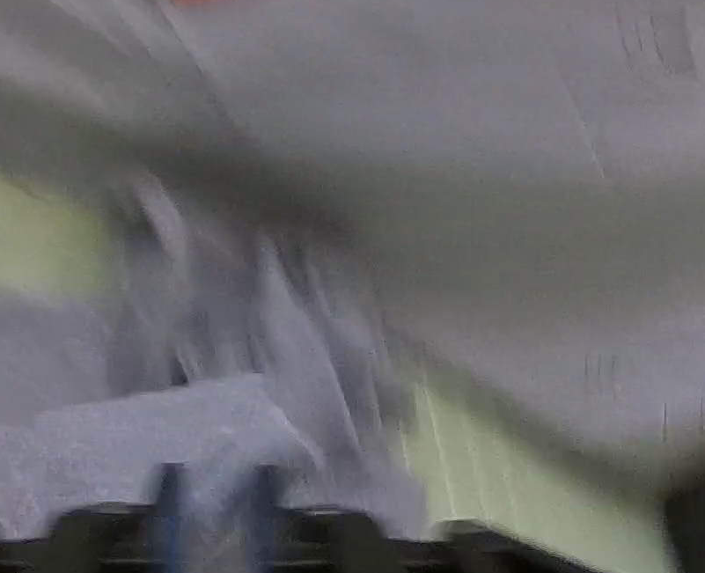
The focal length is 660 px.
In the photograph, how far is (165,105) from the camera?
0.363 m

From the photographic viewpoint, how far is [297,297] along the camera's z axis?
1.281 feet

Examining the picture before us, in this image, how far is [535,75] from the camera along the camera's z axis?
37.8 cm

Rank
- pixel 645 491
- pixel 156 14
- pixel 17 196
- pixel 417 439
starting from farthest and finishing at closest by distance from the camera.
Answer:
pixel 645 491 > pixel 417 439 > pixel 17 196 > pixel 156 14

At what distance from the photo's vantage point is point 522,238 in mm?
452

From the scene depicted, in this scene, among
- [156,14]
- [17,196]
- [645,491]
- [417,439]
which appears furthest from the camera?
[645,491]

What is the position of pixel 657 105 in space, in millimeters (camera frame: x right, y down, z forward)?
(204, -117, 392)

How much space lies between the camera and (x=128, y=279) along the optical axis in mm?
342

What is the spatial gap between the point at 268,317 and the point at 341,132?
0.388ft

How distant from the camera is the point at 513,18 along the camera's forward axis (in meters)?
0.359

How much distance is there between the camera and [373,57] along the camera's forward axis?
365 mm

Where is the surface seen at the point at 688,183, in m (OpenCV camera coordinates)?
(0.242, -0.072, 0.424)

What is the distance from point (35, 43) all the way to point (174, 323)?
18.2 centimetres

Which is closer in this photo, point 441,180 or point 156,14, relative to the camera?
point 156,14

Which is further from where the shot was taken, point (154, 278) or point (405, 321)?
point (405, 321)

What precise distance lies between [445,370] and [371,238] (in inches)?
5.55

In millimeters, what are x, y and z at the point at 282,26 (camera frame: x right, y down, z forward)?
(-35, -145, 351)

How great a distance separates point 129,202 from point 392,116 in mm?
172

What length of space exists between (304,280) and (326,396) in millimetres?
98

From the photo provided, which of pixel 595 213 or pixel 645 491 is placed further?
pixel 645 491

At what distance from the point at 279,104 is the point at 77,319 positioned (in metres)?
0.169

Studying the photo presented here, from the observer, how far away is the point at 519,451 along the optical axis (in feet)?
1.788

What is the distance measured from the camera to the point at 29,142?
363 millimetres
